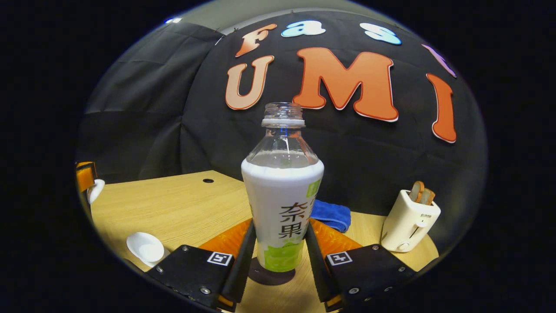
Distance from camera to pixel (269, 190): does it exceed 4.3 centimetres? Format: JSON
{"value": true}
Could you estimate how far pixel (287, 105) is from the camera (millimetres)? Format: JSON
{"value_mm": 89}
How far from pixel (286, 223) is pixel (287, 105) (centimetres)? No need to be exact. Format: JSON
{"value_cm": 9}
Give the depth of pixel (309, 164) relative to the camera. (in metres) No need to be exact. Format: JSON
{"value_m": 0.08}
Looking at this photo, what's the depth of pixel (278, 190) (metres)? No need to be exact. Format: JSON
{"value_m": 0.08}
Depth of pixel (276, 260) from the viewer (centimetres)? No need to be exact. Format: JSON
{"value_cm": 11}
